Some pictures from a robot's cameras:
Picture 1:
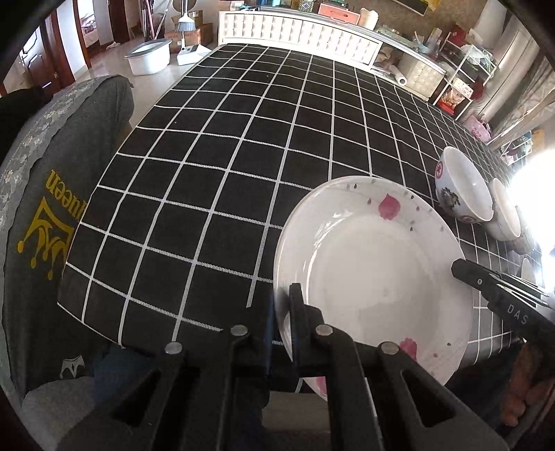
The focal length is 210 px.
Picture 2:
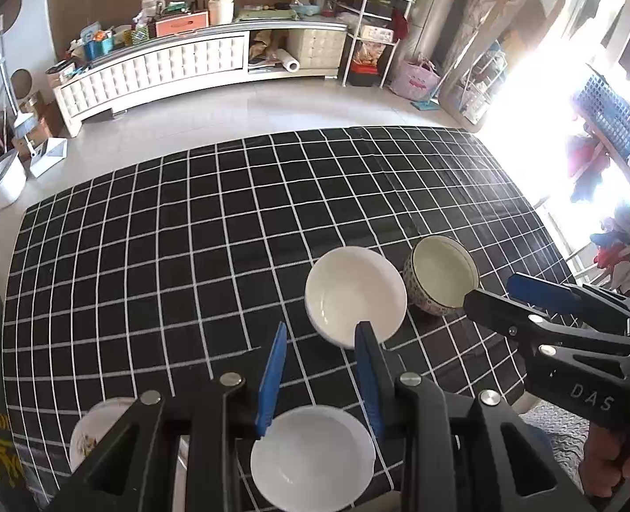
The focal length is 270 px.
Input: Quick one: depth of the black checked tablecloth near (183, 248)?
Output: 35.2 centimeters
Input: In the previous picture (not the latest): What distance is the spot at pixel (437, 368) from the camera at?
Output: 11.1 centimeters
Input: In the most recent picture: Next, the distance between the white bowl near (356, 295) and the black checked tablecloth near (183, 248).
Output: 24.6 centimeters
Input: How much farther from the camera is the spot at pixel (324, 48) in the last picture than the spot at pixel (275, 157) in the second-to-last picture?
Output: 107.6 centimeters
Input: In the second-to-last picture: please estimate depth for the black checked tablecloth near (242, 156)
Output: 20.6 centimeters
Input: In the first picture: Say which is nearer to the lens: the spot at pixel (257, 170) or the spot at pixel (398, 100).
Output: the spot at pixel (257, 170)
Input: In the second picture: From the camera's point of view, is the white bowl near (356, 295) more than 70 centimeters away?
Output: nope
